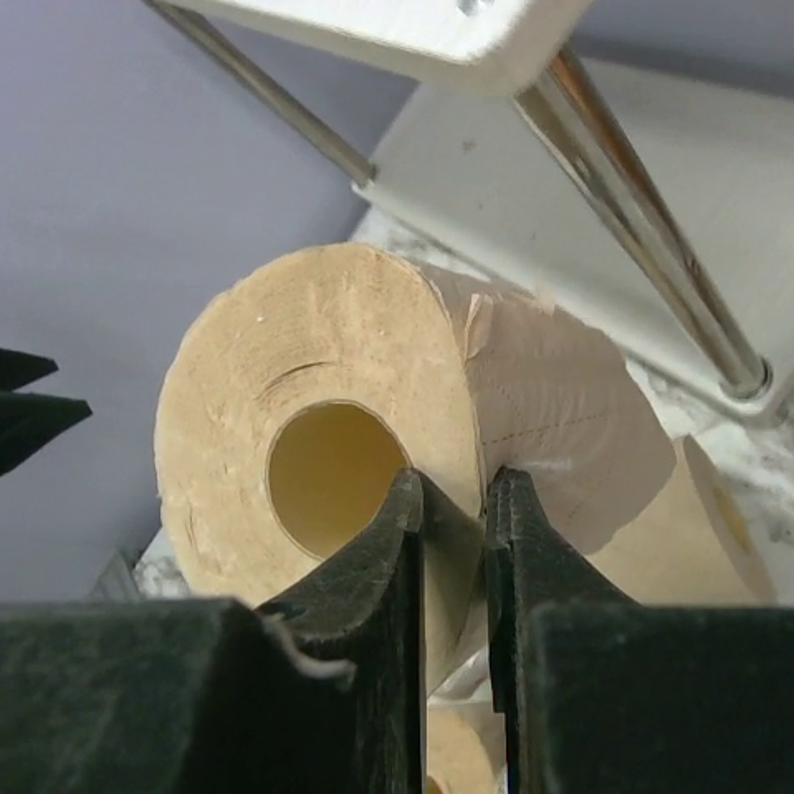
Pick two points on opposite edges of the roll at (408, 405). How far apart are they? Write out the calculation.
Physical size ≈ 14.3 cm
Edges: (156, 446), (626, 370)
Apparent size = √((626 − 156)² + (446 − 370)²) = 476 px
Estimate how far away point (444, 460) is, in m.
0.138
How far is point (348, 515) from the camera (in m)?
0.165
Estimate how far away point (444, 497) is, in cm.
13.8
